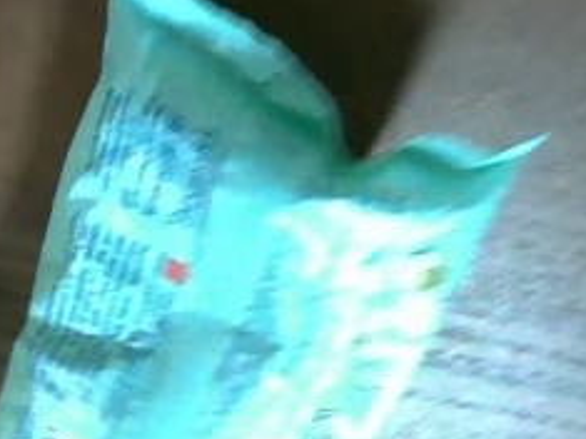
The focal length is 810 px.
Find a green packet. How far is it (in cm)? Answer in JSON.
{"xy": [258, 260], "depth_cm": 13.5}
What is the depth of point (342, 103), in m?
0.164
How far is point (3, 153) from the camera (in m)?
0.166
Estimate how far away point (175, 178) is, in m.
0.132
